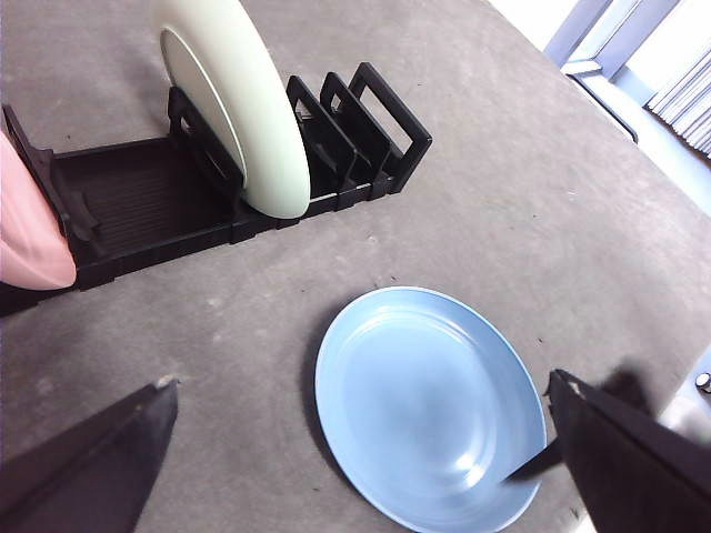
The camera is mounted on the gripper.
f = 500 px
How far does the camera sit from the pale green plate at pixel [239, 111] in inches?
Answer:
12.4 inches
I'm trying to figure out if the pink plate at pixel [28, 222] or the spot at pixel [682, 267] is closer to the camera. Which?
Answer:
the pink plate at pixel [28, 222]
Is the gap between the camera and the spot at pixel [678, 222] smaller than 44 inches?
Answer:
yep
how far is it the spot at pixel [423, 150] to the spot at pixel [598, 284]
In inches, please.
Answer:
11.0 inches
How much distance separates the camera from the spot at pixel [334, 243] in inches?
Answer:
19.0 inches
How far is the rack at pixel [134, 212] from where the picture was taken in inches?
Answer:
16.2 inches
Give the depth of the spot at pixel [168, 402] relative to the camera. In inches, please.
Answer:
4.7 inches
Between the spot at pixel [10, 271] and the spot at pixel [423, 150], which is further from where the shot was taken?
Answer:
the spot at pixel [423, 150]
